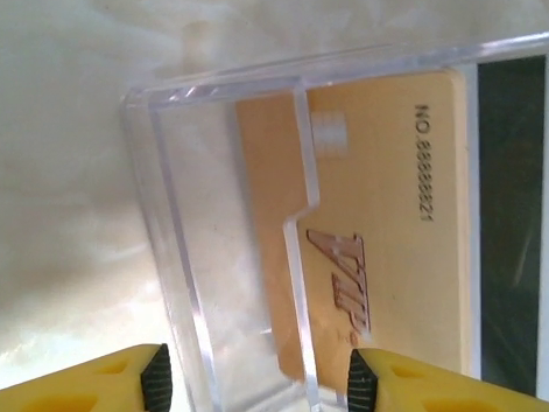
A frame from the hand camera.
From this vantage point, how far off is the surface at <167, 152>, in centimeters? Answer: Roughly 11.6 centimeters.
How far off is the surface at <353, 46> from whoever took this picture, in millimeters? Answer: Roughly 145 millimeters.
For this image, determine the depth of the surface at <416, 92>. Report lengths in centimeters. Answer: Roughly 9.1 centimeters.
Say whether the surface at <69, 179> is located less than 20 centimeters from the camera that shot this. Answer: Yes.
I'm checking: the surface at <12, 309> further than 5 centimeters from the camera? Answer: Yes.
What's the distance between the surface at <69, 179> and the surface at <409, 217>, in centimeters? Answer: Roughly 7.7 centimeters.
